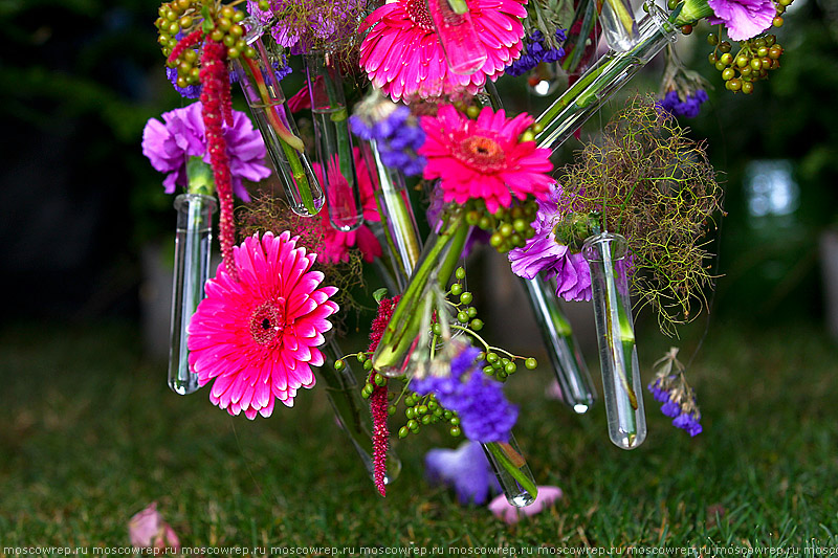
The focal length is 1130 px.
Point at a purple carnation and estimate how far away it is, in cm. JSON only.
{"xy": [193, 143], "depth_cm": 64.5}
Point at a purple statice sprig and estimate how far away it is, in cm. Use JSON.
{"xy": [470, 397], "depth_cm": 50.2}
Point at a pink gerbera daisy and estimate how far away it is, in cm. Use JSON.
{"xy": [260, 326], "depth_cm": 59.0}
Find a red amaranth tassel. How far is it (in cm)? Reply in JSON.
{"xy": [217, 141], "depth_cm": 54.0}
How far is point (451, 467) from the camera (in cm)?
84.4
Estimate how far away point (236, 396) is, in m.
0.589
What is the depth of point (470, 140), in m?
0.518
